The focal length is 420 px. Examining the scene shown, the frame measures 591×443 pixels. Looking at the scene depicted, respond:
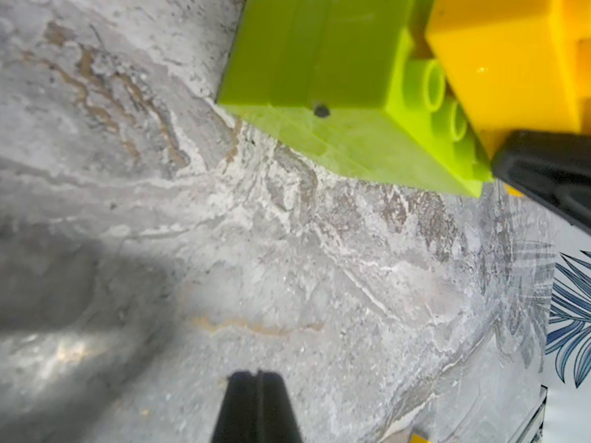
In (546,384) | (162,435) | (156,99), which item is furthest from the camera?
(546,384)

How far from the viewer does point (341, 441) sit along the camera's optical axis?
0.610 feet

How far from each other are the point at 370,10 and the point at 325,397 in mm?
133

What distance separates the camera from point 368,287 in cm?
18.4

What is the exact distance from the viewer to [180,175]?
9.9 centimetres

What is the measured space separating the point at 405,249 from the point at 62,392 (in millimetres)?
157

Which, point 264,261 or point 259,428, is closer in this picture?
point 259,428

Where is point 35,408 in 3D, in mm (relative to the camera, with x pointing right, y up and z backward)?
(-51, -34, -83)

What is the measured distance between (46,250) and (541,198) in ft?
0.405

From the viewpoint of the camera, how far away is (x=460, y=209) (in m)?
0.261

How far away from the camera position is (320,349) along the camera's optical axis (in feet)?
0.531

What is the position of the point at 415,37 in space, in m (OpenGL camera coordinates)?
(0.024, 0.035, -0.082)

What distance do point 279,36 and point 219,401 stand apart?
0.310 feet

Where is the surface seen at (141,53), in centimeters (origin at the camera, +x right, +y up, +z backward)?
(-3.3, 3.4, -8.5)

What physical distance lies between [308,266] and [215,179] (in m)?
0.053

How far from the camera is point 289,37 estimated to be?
0.308 feet

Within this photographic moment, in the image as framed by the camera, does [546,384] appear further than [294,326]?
Yes

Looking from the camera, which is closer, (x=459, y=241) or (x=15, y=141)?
(x=15, y=141)

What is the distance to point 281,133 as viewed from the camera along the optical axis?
11.2cm

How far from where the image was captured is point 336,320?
16.7 cm

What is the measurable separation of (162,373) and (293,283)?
0.050 metres

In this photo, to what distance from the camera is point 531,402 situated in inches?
21.18

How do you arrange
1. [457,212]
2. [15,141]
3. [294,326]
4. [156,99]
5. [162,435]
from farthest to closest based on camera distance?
[457,212], [294,326], [162,435], [156,99], [15,141]
